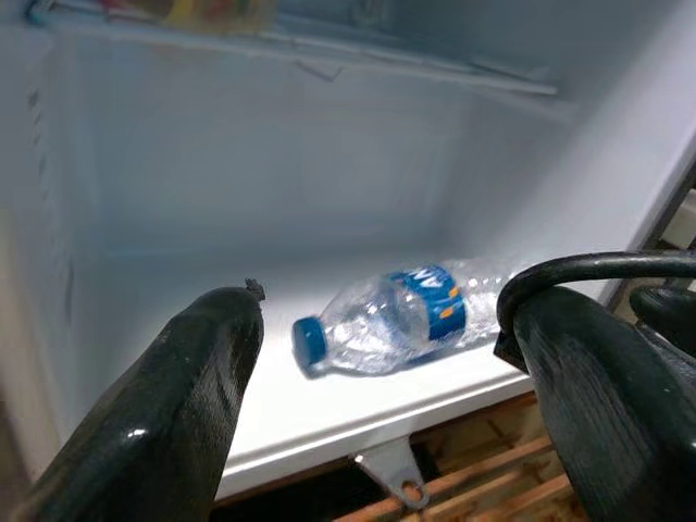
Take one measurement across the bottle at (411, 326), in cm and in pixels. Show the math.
True size ~ 6.6 cm
Edges: (399, 272), (419, 357)
Apparent size = sqrt((419 - 399)**2 + (357 - 272)**2) = 87 px
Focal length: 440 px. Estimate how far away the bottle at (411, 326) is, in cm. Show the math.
Depth = focal length * true size / apparent size = 440 * 6.6 / 87 = 33.4 cm
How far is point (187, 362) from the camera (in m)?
0.065
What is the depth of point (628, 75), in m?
0.311
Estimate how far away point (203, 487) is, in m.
0.071
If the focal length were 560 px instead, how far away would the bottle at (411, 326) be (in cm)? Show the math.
Depth = focal length * true size / apparent size = 560 * 6.6 / 87 = 42.5 cm
